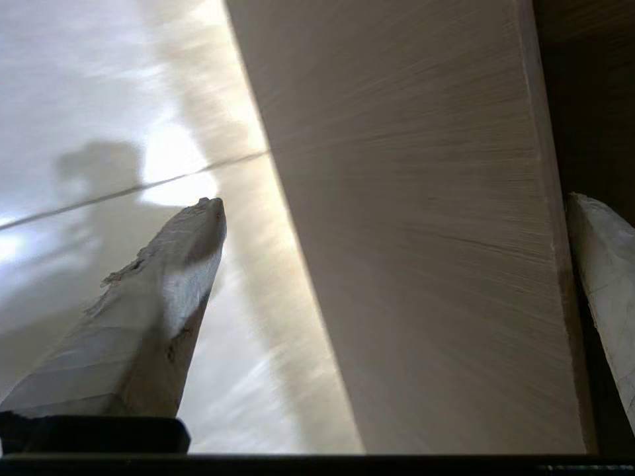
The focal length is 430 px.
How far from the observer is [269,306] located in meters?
0.410

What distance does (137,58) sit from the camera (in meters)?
0.343

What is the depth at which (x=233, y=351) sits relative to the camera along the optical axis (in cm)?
40.7

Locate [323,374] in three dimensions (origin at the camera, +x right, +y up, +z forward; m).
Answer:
(0.007, -0.143, 0.450)

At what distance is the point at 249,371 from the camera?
414 millimetres

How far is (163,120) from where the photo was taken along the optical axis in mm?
368

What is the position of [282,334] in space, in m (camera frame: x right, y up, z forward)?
(-0.033, -0.094, 0.419)

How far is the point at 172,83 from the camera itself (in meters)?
0.356

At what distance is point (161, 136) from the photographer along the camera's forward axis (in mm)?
373

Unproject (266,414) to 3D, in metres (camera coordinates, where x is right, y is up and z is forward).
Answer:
(-0.050, -0.174, 0.429)

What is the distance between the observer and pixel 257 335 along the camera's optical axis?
410 millimetres

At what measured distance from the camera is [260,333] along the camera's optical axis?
41.1 cm
